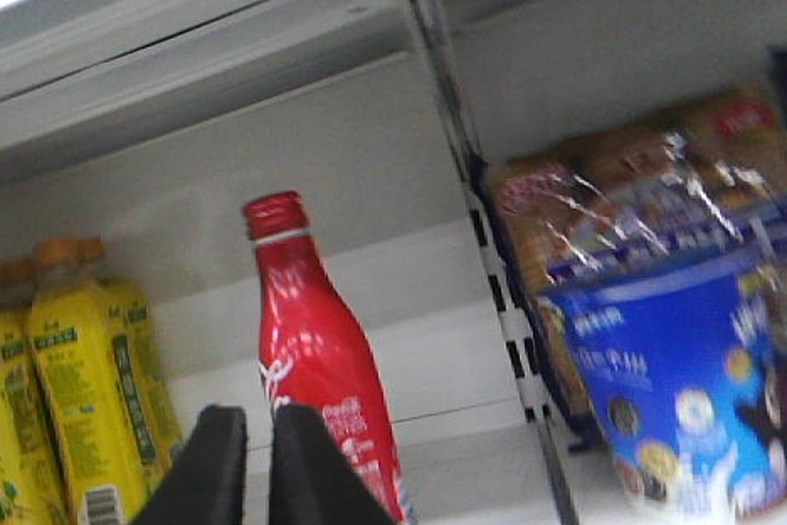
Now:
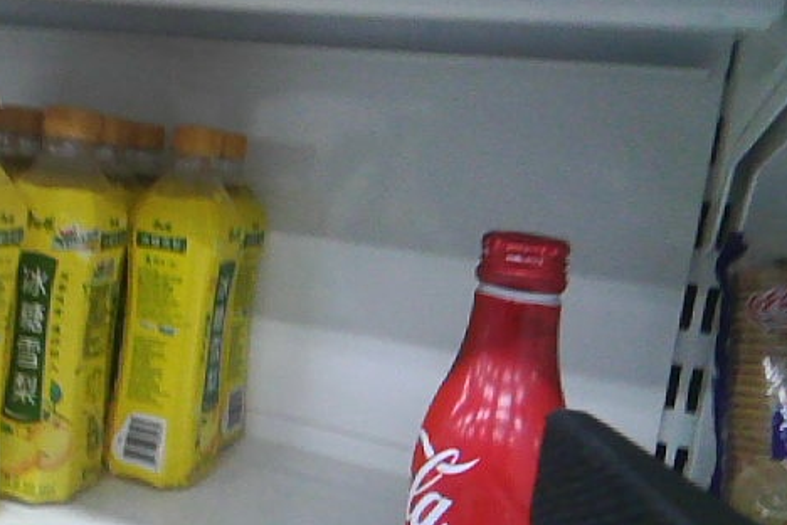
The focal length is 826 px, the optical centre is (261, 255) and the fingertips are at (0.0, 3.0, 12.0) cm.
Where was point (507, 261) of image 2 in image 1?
[260, 218]
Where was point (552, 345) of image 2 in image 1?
[314, 261]
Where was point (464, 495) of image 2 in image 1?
[294, 387]
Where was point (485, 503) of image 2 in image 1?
[308, 386]
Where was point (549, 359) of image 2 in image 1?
[315, 270]
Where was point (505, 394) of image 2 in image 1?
[292, 306]
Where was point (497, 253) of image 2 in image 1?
[253, 216]
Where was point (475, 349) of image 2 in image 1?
[265, 287]
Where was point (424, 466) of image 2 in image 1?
[267, 383]
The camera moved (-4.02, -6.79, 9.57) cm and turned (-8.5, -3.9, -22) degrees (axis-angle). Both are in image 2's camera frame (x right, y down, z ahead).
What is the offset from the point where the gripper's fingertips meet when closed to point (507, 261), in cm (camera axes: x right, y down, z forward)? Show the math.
In image 1: (260, 218)
Lens distortion: small
With the camera's turn undone = (260, 218) rotated by (8.5, 3.9, 22) degrees = (353, 109)
Shift in x = 353 − 507 = -154 px
Pixels from centre = 353 − 261 = 92 px
Depth = (focal length × move right − pixels from centre × move ahead) ÷ shift = (826 × (-4.02) − 92 × 9.57) ÷ (-154) = (-3320.52 − 880.44) ÷ (-154) = -4200.96 ÷ (-154) = 27.3 cm
Right of the camera = (x − centre x) × depth ÷ focal length = (507 − 261) × 27.3 ÷ 826 = 8.1 cm
Down from the camera = (y − centre y) × depth ÷ focal length = (261 − 255) × 27.3 ÷ 826 = 0.2 cm
From the fingertips = (right, down, depth) − fingertips = (8.1, 0.2, 27.3) − (0.0, 3.0, 12.0) = (8.1, -2.8, 15.3) cm
Between the fingers? no
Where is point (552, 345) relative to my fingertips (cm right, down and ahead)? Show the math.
In image 1: (314, 261)
Lens distortion: small
With the camera's turn undone = (314, 261) rotated by (8.5, 3.9, 22) degrees = (387, 171)
Shift in y = 171 − 345 = -174 px
Pixels from centre = 171 − 255 = -84 px
Depth = (focal length × move down − pixels from centre × move ahead) ÷ shift = (826 × (-6.79) − (-84) × 9.57) ÷ (-174) = (-5608.54 − (-803.88)) ÷ (-174) = -4804.66 ÷ (-174) = 27.6 cm
Right of the camera = (x − centre x) × depth ÷ focal length = (552 − 261) × 27.6 ÷ 826 = 9.7 cm
Down from the camera = (y − centre y) × depth ÷ focal length = (345 − 255) × 27.6 ÷ 826 = 3.0 cm
From the fingertips = (right, down, depth) − fingertips = (9.7, 3.0, 27.6) − (0.0, 3.0, 12.0) = (9.7, 0.0, 15.6) cm
Between the fingers? no
